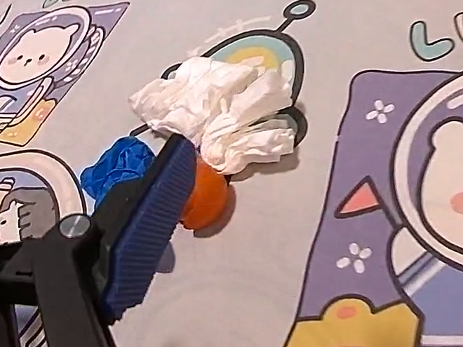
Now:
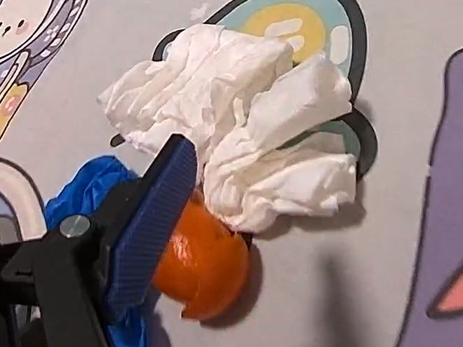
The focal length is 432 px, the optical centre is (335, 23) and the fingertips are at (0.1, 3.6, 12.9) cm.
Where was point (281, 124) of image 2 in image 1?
[251, 105]
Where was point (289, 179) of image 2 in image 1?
[254, 136]
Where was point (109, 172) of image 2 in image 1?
[135, 144]
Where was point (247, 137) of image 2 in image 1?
[230, 116]
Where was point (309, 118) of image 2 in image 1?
[267, 104]
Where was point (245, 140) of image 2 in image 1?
[228, 118]
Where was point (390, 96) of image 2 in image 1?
[316, 98]
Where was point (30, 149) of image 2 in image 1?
[61, 143]
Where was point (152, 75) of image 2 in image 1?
[166, 86]
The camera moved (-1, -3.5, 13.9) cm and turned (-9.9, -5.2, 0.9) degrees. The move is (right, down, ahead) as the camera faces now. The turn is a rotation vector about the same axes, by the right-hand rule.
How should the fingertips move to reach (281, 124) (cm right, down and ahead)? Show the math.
Match in image 1: (251, 105)
Lens distortion: small
With the camera's turn undone = (251, 105) rotated by (9.9, 5.2, -0.9) degrees = (293, 30)
Parallax in y = 30 − 124 = -94 px
Pixels from centre = 30 − 23 = 7 px
Depth = (focal length × move down − pixels from centre × move ahead) ÷ parallax = (432 × (-3.5) − 7 × 13.9) ÷ (-94) = (-1512 − 97.3) ÷ (-94) = -1609.3 ÷ (-94) = 17.1 cm
Right of the camera = (x − centre x) × depth ÷ focal length = (281 − 335) × 17.1 ÷ 432 = -2.1 cm
Down from the camera = (y − centre y) × depth ÷ focal length = (124 − 23) × 17.1 ÷ 432 = 4.0 cm
From the fingertips = (right, down, depth) − fingertips = (-2.1, 4.0, 17.1) − (0.1, 3.6, 12.9) = (-2.2, 0.4, 4.2) cm
Between the fingers? no
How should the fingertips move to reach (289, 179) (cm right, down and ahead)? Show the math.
Match in image 1: (254, 136)
Lens distortion: small
With the camera's turn undone = (254, 136) rotated by (9.9, 5.2, -0.9) degrees = (297, 59)
Parallax in y = 59 − 179 = -120 px
Pixels from centre = 59 − 23 = 36 px
Depth = (focal length × move down − pixels from centre × move ahead) ÷ parallax = (432 × (-3.5) − 36 × 13.9) ÷ (-120) = (-1512 − 500.4) ÷ (-120) = -2012.4 ÷ (-120) = 16.8 cm
Right of the camera ≈ -1.9 cm
Down from the camera ≈ 6.4 cm
From the fingertips = (right, down, depth) − fingertips = (-1.9, 6.4, 16.8) − (0.1, 3.6, 12.9) = (-2.0, 2.8, 3.9) cm
Between the fingers? no
